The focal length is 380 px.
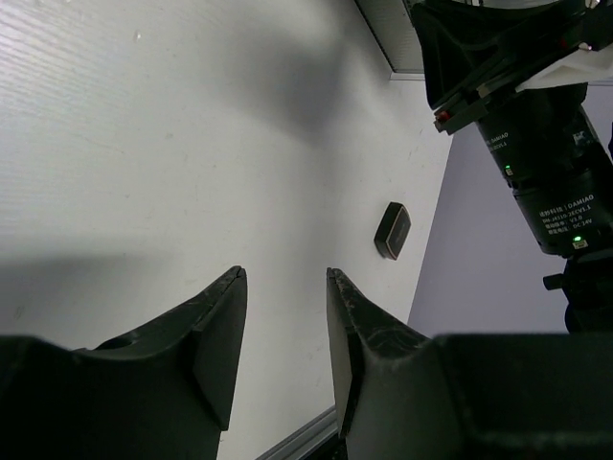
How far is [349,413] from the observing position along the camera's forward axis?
3.04 inches

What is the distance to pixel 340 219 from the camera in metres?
0.42

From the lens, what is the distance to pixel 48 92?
171 mm

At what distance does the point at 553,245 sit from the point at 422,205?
0.39m

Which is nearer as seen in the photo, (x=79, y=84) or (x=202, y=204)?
(x=79, y=84)

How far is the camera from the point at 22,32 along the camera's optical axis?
15.9 cm

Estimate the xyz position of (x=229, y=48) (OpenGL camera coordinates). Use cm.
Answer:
(-4.6, 12.1, -24.5)

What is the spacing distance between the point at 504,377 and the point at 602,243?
259mm

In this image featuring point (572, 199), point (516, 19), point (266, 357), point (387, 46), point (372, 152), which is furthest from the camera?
point (372, 152)

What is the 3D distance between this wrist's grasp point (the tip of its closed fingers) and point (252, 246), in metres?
0.17

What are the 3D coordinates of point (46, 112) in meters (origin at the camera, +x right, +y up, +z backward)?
(-0.117, 0.056, -0.172)

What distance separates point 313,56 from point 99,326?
0.853 feet

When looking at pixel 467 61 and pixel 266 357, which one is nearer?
pixel 467 61

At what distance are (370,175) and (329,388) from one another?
0.944 ft

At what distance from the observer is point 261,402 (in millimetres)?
378

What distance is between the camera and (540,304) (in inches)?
25.48

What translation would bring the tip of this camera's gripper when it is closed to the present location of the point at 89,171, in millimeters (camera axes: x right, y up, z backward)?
(-104, 49, -45)

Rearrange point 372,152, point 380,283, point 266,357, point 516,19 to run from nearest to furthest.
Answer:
point 516,19 < point 266,357 < point 372,152 < point 380,283

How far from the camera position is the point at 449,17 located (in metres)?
0.24

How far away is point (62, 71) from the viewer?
17.4cm

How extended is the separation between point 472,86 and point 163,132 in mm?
189

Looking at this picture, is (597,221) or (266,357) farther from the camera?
(266,357)

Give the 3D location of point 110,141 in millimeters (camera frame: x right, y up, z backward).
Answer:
(-101, 49, -199)

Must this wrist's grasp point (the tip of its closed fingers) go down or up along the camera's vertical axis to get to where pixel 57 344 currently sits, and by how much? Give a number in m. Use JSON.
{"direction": "down", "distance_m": 0.043}

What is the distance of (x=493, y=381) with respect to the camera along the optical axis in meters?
0.03

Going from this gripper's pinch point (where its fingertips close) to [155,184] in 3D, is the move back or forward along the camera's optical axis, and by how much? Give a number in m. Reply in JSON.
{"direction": "forward", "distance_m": 0.077}

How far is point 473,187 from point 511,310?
0.24 metres
